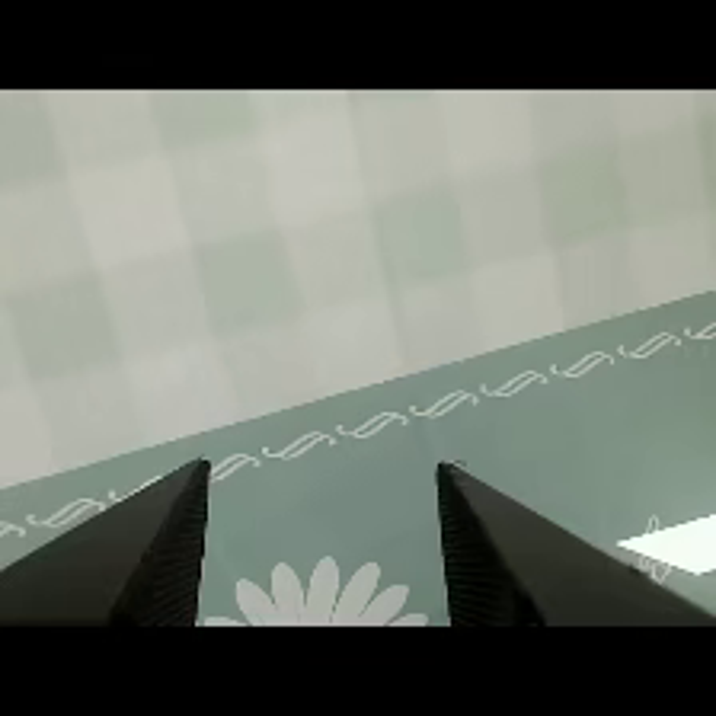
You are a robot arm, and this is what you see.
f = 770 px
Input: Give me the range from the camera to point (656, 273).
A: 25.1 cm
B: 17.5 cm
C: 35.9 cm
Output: C
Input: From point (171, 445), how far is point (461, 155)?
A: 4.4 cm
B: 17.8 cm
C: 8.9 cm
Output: B
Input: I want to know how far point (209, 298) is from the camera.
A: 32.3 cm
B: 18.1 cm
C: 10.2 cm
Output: A
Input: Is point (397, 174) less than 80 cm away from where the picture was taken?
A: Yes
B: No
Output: A
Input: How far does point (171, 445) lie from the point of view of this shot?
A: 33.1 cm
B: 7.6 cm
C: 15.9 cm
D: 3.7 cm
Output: A
